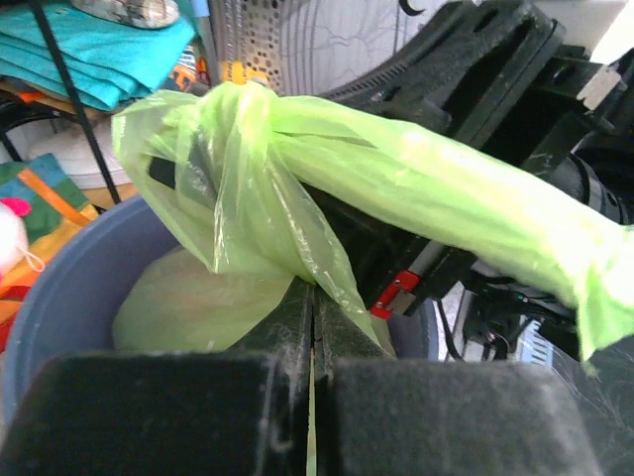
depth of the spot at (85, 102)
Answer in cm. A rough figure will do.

46 cm.

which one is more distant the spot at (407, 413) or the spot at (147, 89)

The spot at (147, 89).

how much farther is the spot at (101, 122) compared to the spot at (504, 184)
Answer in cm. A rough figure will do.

44 cm.

